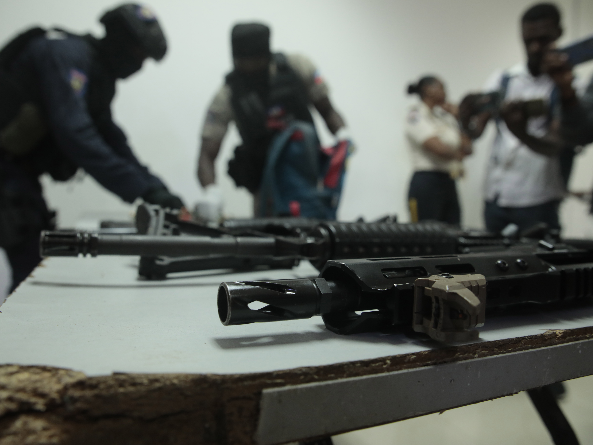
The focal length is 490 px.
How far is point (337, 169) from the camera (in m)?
1.98
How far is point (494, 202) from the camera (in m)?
2.12
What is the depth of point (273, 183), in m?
1.96
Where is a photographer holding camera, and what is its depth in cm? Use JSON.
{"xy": [521, 131], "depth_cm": 197.8}
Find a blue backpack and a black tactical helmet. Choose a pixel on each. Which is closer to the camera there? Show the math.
Blue backpack: at (303, 175), depth ~ 196.5 cm
Black tactical helmet: at (137, 27), depth ~ 175.3 cm
Depths: 175.3 < 196.5
Closer to the camera: black tactical helmet
